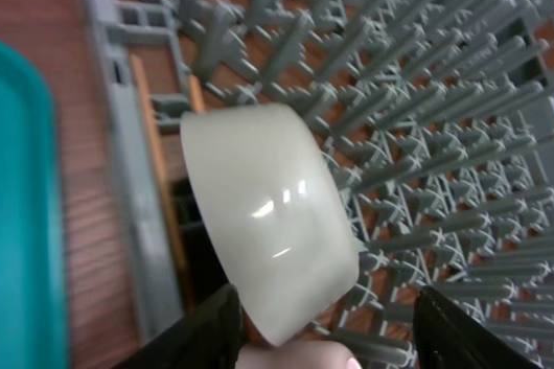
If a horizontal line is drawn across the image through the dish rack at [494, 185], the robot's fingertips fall below it.
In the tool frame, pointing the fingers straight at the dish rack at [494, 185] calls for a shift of 18.0 centimeters right and 8.7 centimeters down.
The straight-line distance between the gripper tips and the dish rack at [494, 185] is 32.7 centimeters.
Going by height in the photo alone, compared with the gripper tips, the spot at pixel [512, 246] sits higher.
